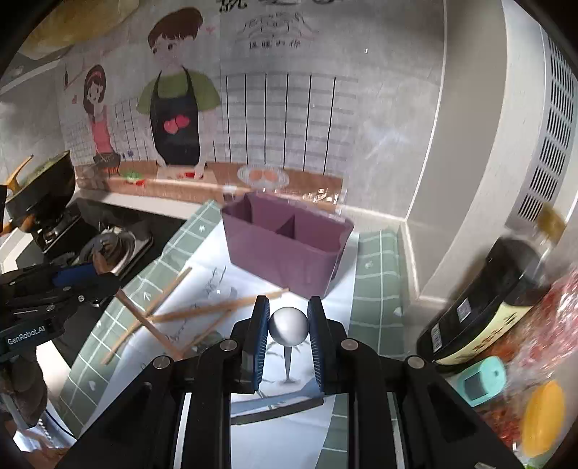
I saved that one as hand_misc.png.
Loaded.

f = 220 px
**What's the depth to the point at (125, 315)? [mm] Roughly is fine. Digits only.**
277

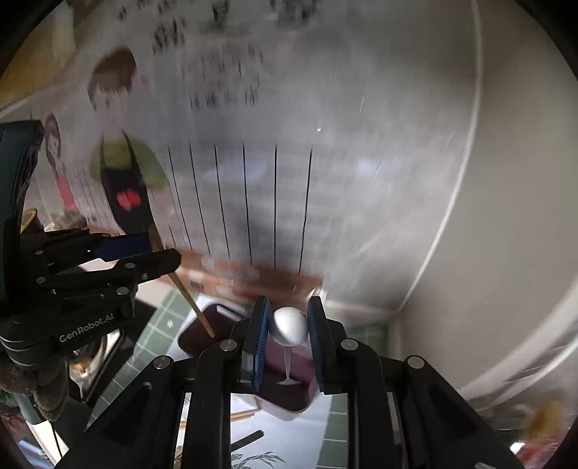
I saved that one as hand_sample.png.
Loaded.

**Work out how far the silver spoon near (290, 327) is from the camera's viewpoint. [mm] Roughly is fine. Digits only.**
106

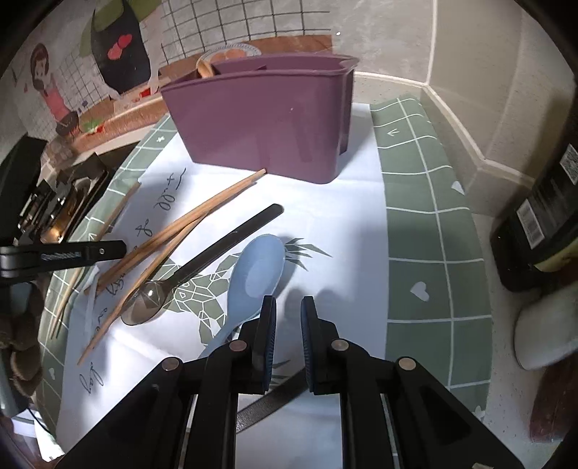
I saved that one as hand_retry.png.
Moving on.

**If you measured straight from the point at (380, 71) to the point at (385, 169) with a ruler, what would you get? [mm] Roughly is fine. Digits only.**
188

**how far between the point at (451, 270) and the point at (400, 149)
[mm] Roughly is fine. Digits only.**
145

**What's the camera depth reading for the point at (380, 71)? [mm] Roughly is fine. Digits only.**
233

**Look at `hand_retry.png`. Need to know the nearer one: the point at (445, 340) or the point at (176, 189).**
point at (445, 340)

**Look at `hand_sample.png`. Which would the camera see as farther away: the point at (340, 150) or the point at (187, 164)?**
point at (187, 164)

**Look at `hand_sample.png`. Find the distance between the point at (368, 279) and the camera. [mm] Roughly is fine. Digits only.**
325

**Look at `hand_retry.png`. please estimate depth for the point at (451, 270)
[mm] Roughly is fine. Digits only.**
135

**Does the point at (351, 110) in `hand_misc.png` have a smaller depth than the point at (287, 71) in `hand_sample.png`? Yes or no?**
no

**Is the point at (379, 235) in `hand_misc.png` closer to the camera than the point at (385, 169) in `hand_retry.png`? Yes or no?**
no

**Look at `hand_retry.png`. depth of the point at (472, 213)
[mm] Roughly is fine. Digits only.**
164

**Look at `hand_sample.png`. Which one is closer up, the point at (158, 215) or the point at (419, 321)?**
point at (419, 321)

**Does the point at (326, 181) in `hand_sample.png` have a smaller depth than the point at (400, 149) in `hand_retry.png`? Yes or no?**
no

